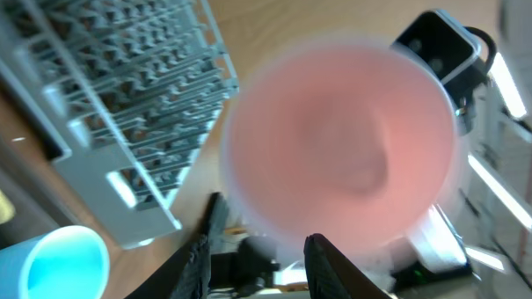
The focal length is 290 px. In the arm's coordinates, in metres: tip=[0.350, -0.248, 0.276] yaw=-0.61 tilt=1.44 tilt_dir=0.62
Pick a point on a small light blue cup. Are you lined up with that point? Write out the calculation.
Small light blue cup: pixel (48, 270)
Going straight down, the gripper lands: left of the picture
Offset right in the picture ≈ 0.095 m
Offset up in the picture ≈ 0.054 m
Picture right, in the arm's axes = (cos(yaw), sin(yaw)) = (cos(-0.61), sin(-0.61)) = (0.820, -0.573)
Picture up, in the arm's axes = (-sin(yaw), cos(yaw)) = (0.573, 0.820)
Move = offset right · picture right + offset up · picture up = 0.095 · (0.820, -0.573) + 0.054 · (0.573, 0.820) = (0.109, -0.010) m
Target = tip + move = (0.350, -0.248) + (0.109, -0.010) = (0.459, -0.258) m
Length of the move = √(0.109² + (-0.010)²) = 0.109 m
Lined up (within 0.02 m)? 0.109 ≥ 0.02, so no
